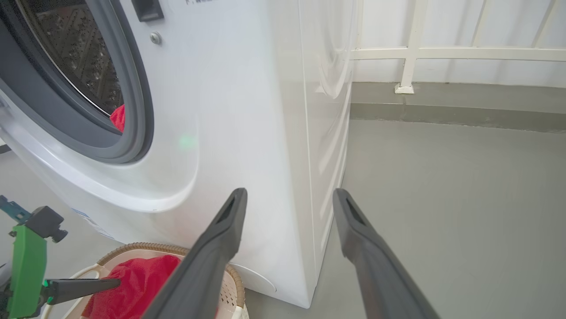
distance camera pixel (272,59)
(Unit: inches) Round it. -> 5
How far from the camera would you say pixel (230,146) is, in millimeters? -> 168
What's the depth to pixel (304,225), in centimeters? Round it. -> 22
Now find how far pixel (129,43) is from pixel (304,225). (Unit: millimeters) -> 222
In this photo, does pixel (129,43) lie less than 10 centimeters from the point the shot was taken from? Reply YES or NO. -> NO
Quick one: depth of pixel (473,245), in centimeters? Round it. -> 43
